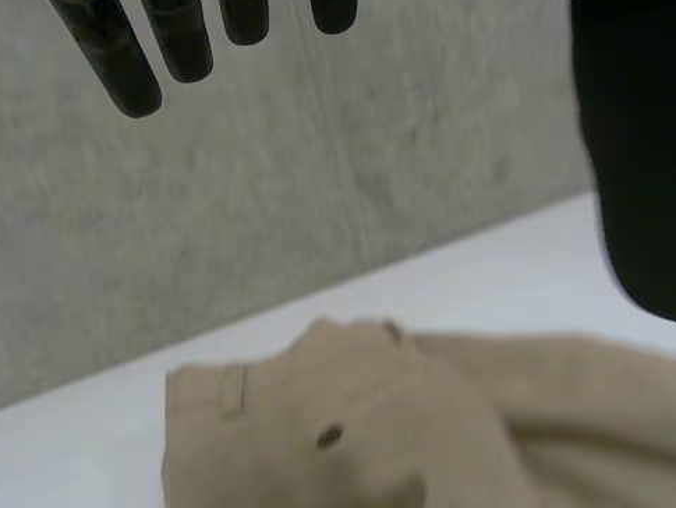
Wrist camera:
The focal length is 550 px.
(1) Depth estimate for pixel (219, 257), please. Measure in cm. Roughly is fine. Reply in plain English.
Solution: From where the picture was taken, pixel (219, 257) is about 64 centimetres away.
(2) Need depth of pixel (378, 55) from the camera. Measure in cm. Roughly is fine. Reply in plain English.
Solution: The range from the camera to pixel (378, 55) is 64 centimetres.
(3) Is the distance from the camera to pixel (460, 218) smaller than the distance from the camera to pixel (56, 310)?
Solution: No.
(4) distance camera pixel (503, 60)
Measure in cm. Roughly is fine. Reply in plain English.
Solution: Seen from the camera, pixel (503, 60) lies at a depth of 69 centimetres.
